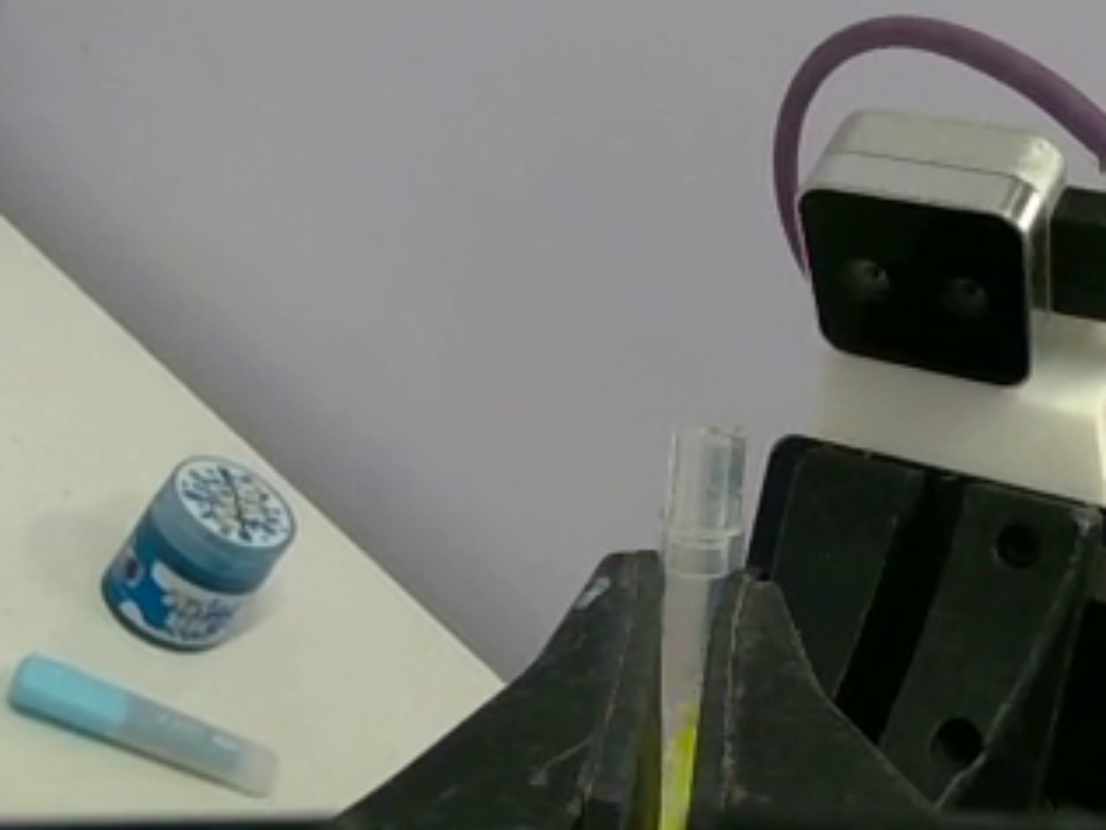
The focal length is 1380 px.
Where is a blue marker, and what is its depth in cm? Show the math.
Pixel: (141, 719)
Opposite edges: (13, 677), (273, 771)
Apparent size = sqrt((273 - 13)^2 + (771 - 677)^2) = 276 px
Real size ≈ 11.8 cm
Distance = focal length * real size / apparent size = 1380 * 11.8 / 276 = 59.0 cm
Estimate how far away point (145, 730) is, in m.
0.584
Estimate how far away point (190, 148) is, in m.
0.844
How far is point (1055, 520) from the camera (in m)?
0.220
